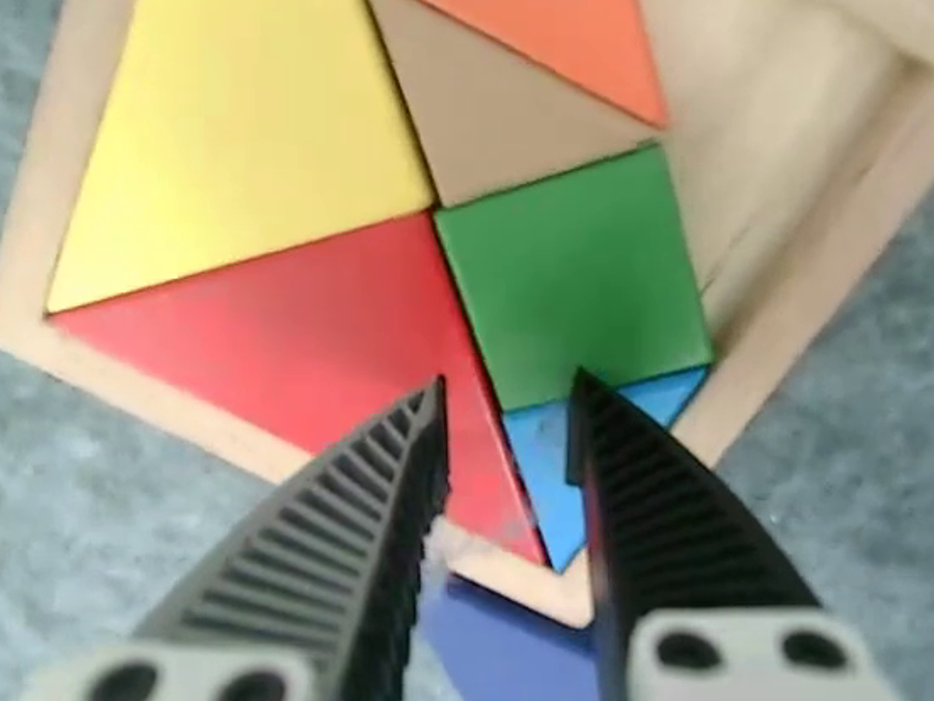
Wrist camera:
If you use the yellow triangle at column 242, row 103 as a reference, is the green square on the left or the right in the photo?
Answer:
right
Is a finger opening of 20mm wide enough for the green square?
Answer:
no
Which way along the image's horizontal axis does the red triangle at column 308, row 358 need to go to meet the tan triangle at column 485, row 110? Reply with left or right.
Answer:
right
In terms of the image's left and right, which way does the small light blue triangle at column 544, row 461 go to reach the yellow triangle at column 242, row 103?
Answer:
left
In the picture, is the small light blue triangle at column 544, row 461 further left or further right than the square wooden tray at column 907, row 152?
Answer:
left
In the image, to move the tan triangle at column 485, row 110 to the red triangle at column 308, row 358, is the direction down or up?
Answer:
down
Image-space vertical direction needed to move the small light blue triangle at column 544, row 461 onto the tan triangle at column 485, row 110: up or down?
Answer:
up
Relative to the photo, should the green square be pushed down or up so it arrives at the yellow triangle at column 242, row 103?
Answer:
up
